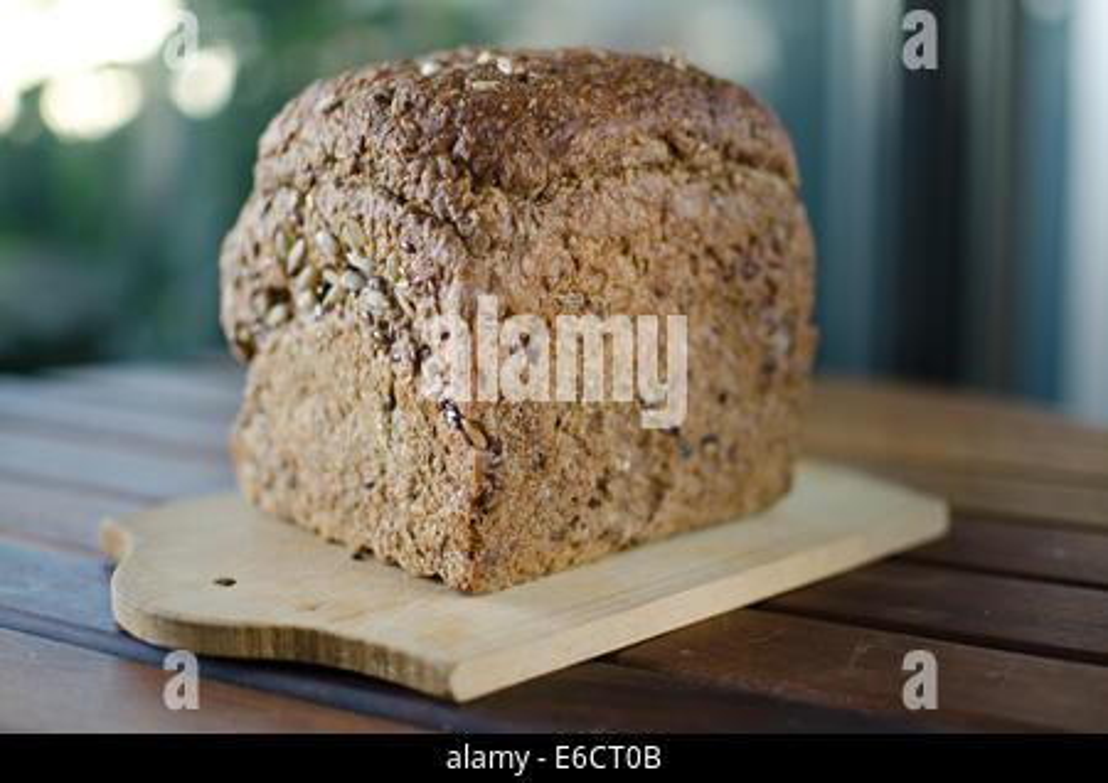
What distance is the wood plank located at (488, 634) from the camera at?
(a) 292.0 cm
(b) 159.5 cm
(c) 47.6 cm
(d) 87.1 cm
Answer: c
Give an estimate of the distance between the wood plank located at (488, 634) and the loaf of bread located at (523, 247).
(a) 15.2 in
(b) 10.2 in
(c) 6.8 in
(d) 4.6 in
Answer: d
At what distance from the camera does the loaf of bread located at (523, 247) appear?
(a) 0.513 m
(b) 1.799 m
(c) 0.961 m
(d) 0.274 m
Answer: a
